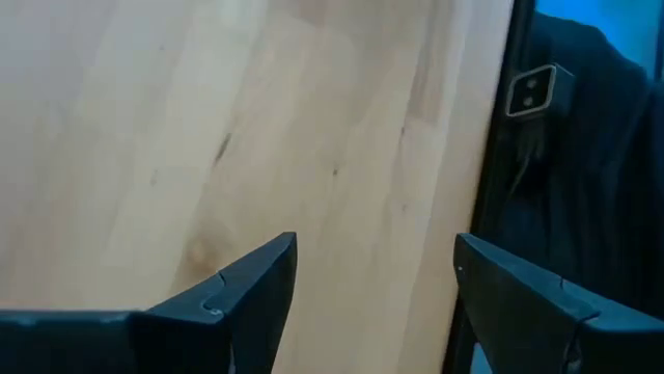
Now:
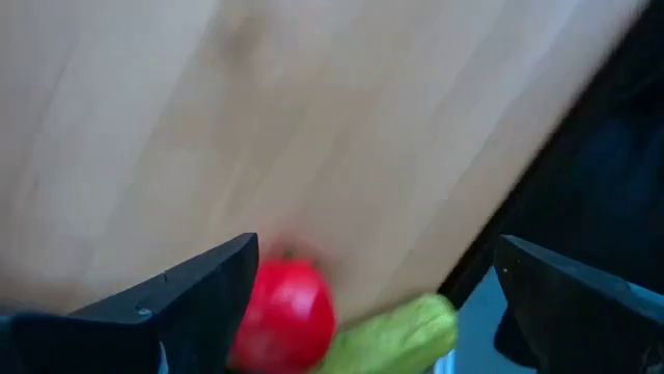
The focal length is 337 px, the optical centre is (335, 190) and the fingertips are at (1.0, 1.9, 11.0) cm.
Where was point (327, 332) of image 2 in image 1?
out of view
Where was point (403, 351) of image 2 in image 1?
out of view
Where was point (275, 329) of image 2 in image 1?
out of view
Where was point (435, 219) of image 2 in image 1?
[405, 343]
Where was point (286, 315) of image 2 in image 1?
out of view
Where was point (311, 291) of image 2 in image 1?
out of view
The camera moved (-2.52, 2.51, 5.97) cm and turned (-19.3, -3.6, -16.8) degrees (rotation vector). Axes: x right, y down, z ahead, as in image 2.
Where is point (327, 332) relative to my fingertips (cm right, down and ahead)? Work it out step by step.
Match in image 1: out of view, so can't triangulate
Estimated depth ~ 22.9 cm
Right of the camera = (x - centre x) * depth / focal length = (327 - 335) * 22.9 / 337 = -0.5 cm
Down from the camera = (y - centre y) * depth / focal length = (332 - 190) * 22.9 / 337 = 9.6 cm
From the fingertips = (right, down, depth) - fingertips = (-0.5, 9.6, 22.9) - (1.0, 1.9, 11.0) = (-1.5, 7.7, 11.9) cm
Would closing now pinch that exact spot? no
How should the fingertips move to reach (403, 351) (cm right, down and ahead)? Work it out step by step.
Match in image 1: out of view, so can't triangulate
Estimated depth ~ 25.9 cm
Right of the camera = (x - centre x) * depth / focal length = (403 - 335) * 25.9 / 337 = 5.2 cm
Down from the camera = (y - centre y) * depth / focal length = (351 - 190) * 25.9 / 337 = 12.4 cm
From the fingertips = (right, down, depth) - fingertips = (5.2, 12.4, 25.9) - (1.0, 1.9, 11.0) = (4.2, 10.5, 14.9) cm
Would closing now pinch that exact spot? no
